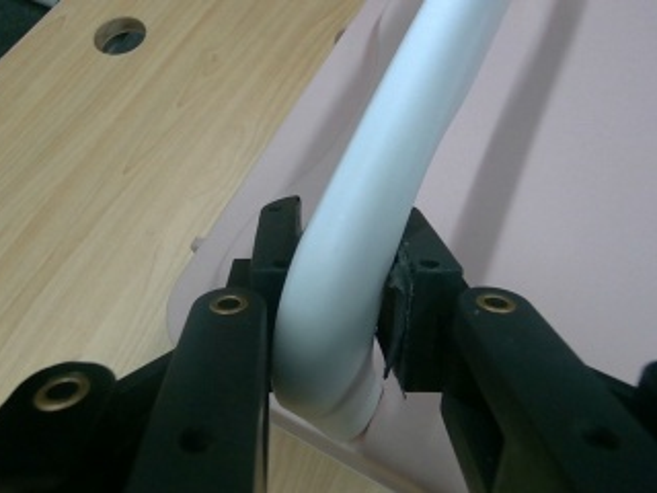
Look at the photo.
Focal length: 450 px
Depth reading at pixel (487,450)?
Approx. 72 millimeters

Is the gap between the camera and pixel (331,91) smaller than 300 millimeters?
Yes

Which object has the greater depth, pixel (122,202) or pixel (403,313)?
Pixel (122,202)

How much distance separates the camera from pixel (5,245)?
Approx. 321 millimeters

